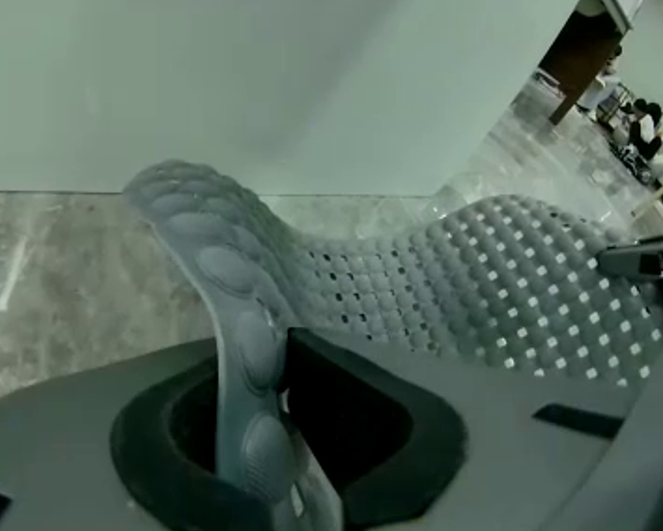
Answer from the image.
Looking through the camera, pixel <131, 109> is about 20.0 centimetres away.
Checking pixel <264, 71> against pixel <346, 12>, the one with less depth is pixel <346, 12>.
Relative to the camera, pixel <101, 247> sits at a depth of 26.7 centimetres.
